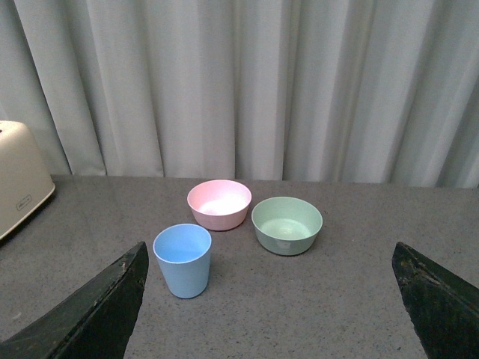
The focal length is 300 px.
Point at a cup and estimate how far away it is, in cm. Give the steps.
Location: (182, 247)
Edges: (182, 224), (182, 298)
Size in pixels = 298 - 224 = 74 px
Physical size ≈ 10.2 cm
Distance from the camera = focal length * physical size / size in pixels = 300 * 10.2 / 74 = 41.4 cm
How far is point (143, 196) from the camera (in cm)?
64.7
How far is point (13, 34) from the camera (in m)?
0.558
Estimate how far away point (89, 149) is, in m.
0.685
